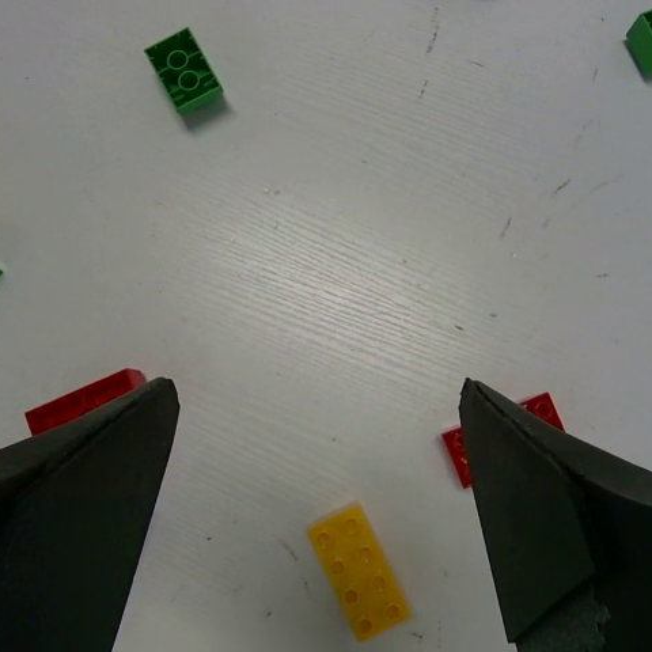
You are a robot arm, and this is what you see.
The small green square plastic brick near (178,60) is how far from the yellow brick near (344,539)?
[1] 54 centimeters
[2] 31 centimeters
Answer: 2
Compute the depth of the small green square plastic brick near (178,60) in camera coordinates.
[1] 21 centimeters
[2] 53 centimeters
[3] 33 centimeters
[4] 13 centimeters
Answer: 3
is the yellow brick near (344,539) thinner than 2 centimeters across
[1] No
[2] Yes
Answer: 1
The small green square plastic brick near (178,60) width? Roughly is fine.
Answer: 3 centimeters.
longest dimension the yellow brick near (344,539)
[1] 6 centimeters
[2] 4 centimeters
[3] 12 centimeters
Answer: 1
